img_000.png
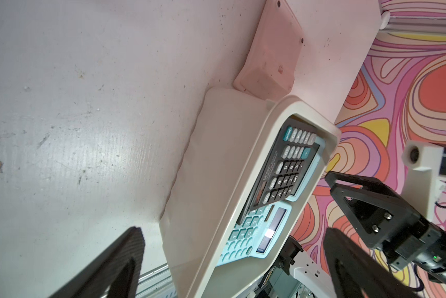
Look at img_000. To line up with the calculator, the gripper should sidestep right.
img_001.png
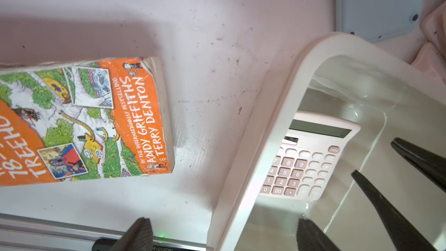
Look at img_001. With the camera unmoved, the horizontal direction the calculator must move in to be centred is left.
